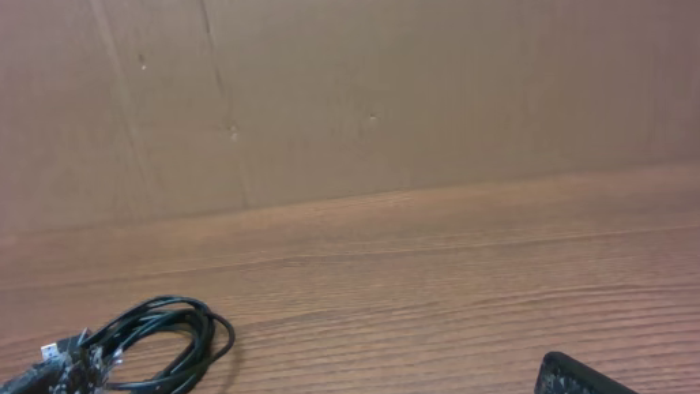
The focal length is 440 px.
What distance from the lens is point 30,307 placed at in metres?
0.472

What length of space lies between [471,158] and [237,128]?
0.326 metres

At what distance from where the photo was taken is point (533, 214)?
531mm

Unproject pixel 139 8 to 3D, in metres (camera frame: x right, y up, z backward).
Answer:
(-0.267, 0.238, -0.548)

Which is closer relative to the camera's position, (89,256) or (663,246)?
(663,246)

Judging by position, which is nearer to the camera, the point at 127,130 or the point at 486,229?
the point at 486,229

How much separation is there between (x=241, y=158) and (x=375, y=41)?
24.1 cm

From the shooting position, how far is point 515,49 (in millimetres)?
566

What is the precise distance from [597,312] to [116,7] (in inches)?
24.66

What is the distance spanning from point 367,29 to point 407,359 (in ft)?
1.303

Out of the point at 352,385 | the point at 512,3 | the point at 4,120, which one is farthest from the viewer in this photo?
the point at 4,120

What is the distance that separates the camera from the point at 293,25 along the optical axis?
21.87 inches

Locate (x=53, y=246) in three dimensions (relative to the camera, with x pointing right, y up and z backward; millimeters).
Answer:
(-434, -72, -614)

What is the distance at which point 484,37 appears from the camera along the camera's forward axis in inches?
22.04

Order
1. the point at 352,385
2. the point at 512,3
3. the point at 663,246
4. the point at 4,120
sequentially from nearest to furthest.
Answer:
the point at 352,385 → the point at 663,246 → the point at 512,3 → the point at 4,120

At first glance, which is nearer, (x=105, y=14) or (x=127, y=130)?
(x=105, y=14)

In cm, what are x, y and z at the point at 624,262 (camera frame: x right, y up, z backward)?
(25.7, -6.2, -42.7)

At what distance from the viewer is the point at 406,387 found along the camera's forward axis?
318 millimetres

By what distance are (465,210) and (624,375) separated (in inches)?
10.97

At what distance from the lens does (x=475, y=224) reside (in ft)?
1.728

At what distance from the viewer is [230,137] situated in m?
0.612

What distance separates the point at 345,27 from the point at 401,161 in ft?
0.626

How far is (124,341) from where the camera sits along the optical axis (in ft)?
1.275
